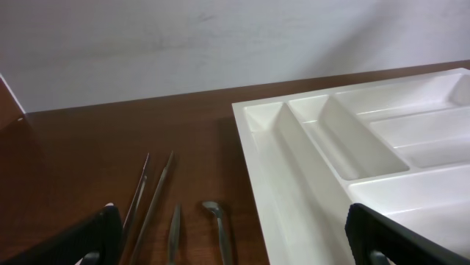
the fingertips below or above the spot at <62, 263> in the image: above
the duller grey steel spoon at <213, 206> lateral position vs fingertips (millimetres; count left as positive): +28
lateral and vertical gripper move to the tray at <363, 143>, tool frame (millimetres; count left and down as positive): (-180, +88)
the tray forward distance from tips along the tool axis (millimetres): 224
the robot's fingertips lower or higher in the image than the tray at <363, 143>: lower
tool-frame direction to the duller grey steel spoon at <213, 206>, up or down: down
